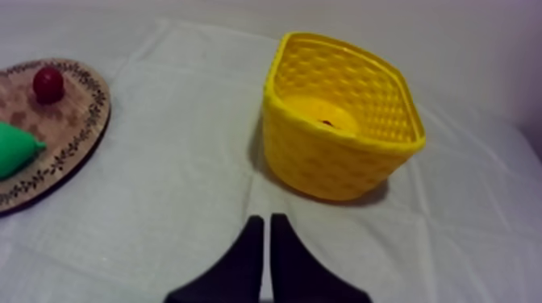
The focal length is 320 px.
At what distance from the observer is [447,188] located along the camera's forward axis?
0.430m

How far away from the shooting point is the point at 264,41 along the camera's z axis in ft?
1.963

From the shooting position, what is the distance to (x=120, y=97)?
1.290 ft

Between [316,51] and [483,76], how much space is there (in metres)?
0.497

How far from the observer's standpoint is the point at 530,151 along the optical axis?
63.5cm

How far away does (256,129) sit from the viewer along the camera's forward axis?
413mm

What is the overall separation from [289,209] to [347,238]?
0.234ft

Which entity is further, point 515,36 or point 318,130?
point 515,36

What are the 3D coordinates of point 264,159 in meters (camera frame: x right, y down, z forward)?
(-0.018, 0.008, 0.380)

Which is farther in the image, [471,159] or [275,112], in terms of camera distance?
[471,159]

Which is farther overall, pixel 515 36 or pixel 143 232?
pixel 515 36

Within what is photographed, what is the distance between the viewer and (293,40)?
1.339 ft

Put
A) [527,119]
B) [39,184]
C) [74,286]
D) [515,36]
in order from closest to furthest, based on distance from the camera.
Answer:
[74,286]
[39,184]
[515,36]
[527,119]

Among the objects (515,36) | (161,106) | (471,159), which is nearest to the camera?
(161,106)

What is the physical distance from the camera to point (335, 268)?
0.975ft

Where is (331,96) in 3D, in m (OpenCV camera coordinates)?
(0.080, -0.088, 0.484)

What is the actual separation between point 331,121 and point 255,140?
0.133 m

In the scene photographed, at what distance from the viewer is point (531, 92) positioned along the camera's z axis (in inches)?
25.69

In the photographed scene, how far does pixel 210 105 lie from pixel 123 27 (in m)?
0.297

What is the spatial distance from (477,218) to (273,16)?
0.526 meters

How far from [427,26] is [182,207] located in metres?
0.603

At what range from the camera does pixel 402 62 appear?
25.25 inches

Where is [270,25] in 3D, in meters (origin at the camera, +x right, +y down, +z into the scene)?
(-0.019, -0.260, 0.605)
